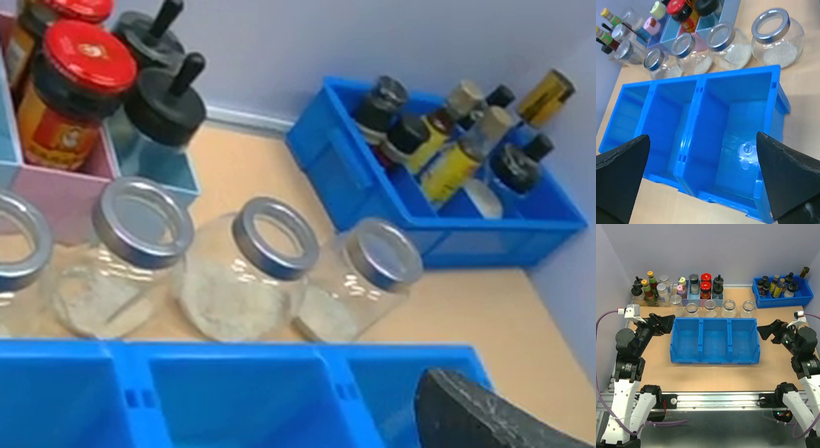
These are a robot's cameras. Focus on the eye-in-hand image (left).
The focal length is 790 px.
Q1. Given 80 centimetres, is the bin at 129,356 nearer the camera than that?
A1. yes

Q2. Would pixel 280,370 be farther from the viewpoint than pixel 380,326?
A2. no

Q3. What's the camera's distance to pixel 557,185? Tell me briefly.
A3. Close to 99.9 centimetres.

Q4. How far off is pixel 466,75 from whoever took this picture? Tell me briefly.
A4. The depth is 96.2 centimetres.

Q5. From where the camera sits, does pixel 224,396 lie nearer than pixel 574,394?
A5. yes

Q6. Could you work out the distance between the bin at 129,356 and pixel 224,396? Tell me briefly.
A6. ~10.2 centimetres

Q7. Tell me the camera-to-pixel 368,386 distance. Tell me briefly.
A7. Pixel 368,386 sits about 57.4 centimetres away.

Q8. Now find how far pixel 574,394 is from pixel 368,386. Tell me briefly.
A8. Estimated: 40.2 centimetres.

